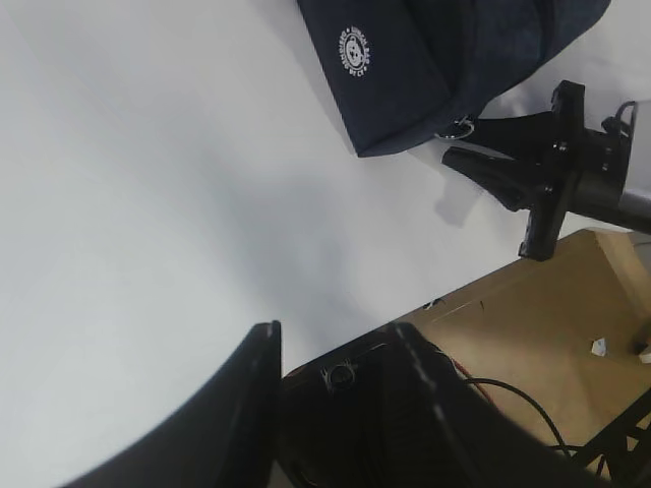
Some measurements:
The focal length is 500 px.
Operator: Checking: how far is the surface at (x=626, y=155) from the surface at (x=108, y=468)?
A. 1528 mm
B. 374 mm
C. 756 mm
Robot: B
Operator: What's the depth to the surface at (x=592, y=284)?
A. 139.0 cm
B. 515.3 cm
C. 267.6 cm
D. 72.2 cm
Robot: A
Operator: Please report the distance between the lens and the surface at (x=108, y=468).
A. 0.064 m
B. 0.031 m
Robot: A
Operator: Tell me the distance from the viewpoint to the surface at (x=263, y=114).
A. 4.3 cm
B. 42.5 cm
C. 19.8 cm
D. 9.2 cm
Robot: B
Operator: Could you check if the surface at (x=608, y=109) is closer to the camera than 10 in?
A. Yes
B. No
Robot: B
